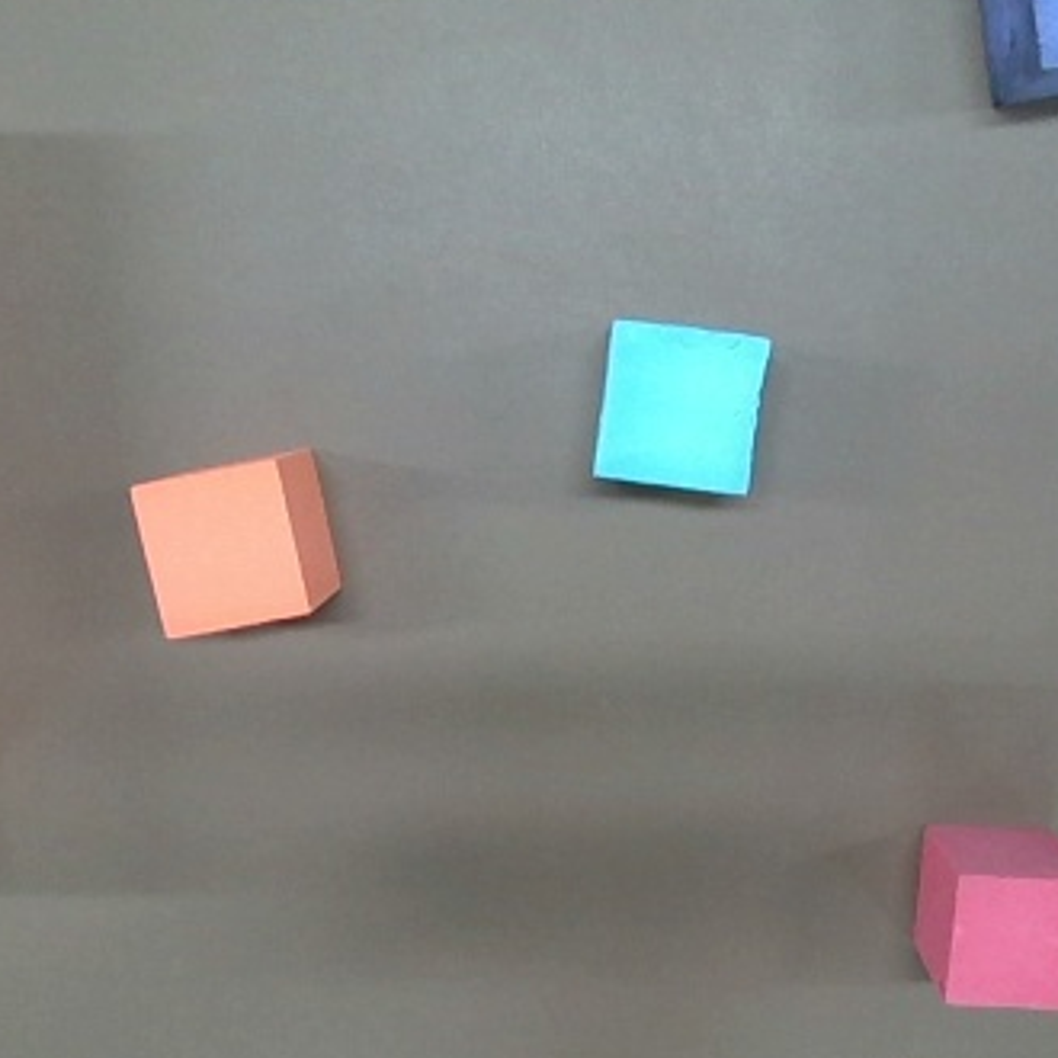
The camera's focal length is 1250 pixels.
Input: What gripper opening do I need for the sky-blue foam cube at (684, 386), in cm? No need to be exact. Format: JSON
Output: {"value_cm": 6}
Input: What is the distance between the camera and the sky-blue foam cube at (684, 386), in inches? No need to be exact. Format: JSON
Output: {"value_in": 19}
